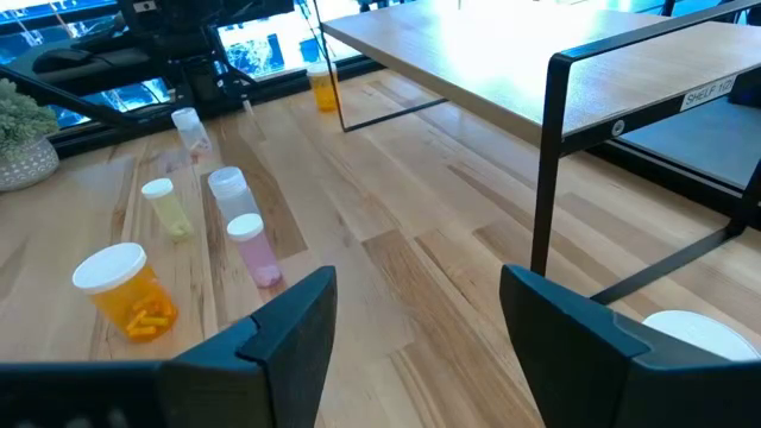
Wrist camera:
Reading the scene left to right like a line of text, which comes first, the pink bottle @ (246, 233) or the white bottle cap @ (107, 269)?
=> the white bottle cap
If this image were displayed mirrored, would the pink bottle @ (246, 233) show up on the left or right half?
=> right
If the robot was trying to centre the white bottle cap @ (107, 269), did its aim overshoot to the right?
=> yes
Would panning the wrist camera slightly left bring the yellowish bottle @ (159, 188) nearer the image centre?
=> yes
